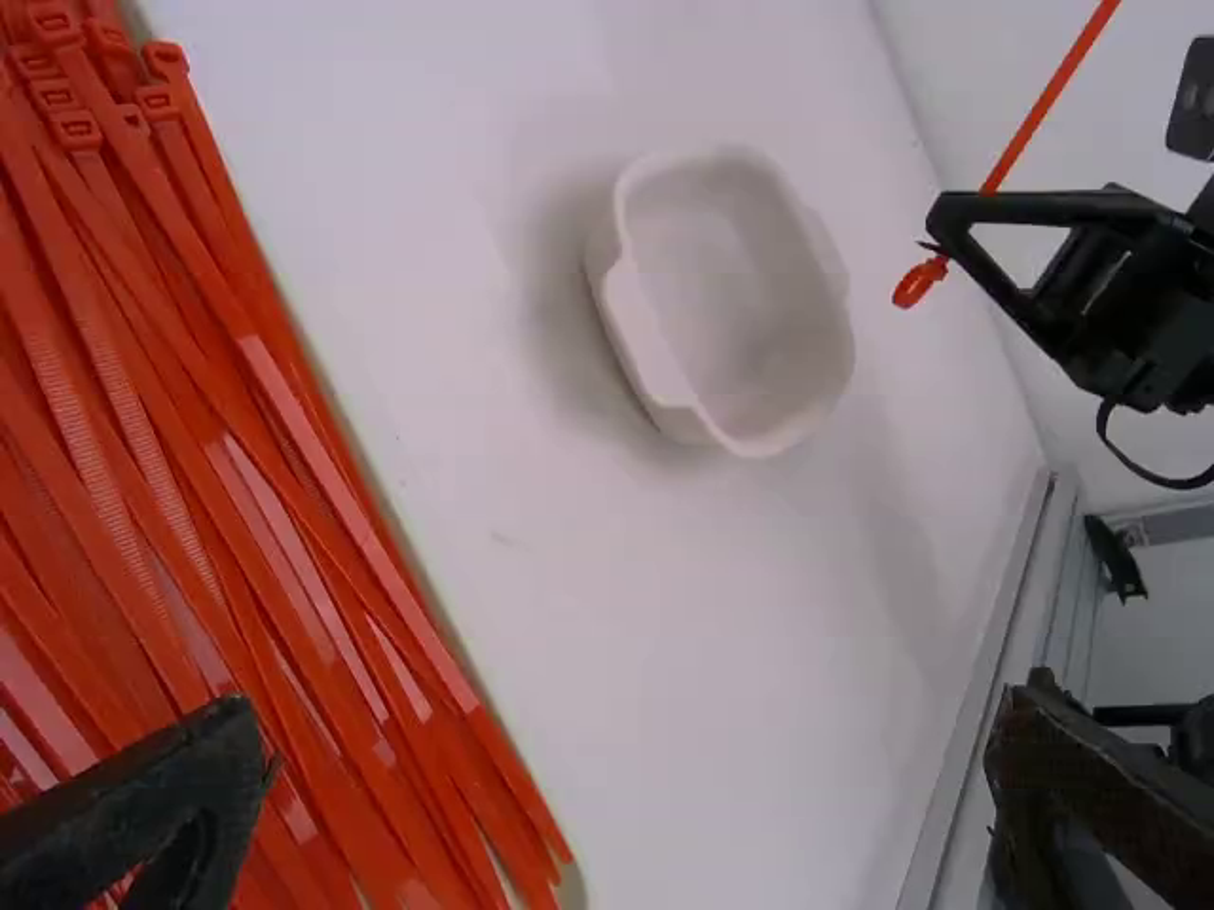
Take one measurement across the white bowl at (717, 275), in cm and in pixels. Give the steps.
True size ≈ 14.5 cm
Edges: (662, 155), (791, 445)
Size in the image = √((791 - 662)² + (445 - 155)²) = 317 px
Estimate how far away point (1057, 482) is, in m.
0.833
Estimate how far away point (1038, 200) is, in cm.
29.3
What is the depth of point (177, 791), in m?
0.076
